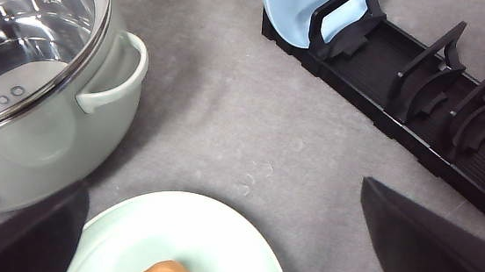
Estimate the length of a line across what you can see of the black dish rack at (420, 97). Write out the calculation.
True size ≈ 12.9 cm
Edge pixels: (376, 125), (461, 22)
Size in the image = sqrt((461 - 376)^2 + (125 - 22)^2) = 134 px
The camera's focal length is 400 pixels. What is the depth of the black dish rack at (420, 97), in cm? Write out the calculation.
Depth = focal length * true size / size in the image = 400 * 12.9 / 134 = 38.5 cm
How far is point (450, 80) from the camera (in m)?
0.42
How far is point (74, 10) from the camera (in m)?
0.40
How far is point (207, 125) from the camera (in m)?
0.42
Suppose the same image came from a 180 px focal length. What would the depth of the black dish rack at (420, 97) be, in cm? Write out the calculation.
Depth = focal length * true size / size in the image = 180 * 12.9 / 134 = 17.3 cm
